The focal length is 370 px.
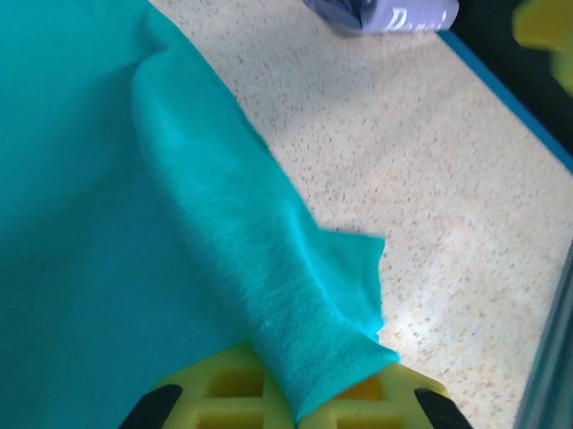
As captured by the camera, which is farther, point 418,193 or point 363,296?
point 418,193

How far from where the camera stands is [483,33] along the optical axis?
507 mm

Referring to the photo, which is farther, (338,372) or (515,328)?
(515,328)

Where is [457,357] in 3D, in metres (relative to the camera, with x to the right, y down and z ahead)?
(0.128, 0.107, 0.271)

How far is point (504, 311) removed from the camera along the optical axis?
12.25 inches

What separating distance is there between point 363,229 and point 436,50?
31.7cm

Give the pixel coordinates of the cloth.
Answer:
[273,298]

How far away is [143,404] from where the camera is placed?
59mm

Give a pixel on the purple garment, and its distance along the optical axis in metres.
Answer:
(386, 8), 0.366 metres

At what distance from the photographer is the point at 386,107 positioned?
14.59 inches

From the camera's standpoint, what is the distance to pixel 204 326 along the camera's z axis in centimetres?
20.2

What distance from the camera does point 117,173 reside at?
223 mm

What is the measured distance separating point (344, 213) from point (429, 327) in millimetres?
107

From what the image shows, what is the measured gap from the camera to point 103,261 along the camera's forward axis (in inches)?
7.85

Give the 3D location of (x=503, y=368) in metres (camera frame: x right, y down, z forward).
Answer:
(0.171, 0.121, 0.284)

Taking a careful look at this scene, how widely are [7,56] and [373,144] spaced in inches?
10.99

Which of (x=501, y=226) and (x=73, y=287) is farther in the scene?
(x=501, y=226)

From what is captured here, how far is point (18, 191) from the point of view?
0.653 ft

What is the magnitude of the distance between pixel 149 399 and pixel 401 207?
0.938ft
